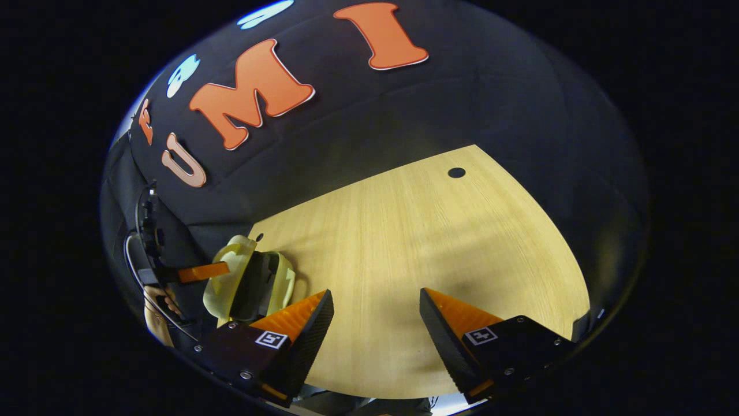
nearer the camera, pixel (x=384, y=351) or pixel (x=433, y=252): pixel (x=384, y=351)
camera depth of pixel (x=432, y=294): 127 millimeters
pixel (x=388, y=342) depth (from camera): 270 millimeters
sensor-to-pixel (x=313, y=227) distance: 616 millimeters
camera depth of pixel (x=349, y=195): 660 millimeters
